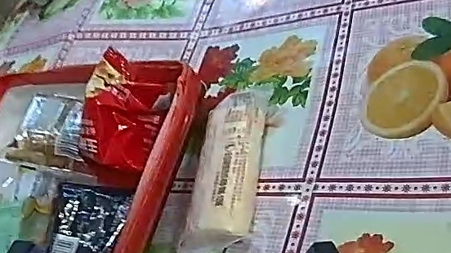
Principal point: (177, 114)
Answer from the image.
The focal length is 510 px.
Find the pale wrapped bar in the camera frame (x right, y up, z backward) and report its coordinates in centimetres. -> 2.6, -2.8, -25.1
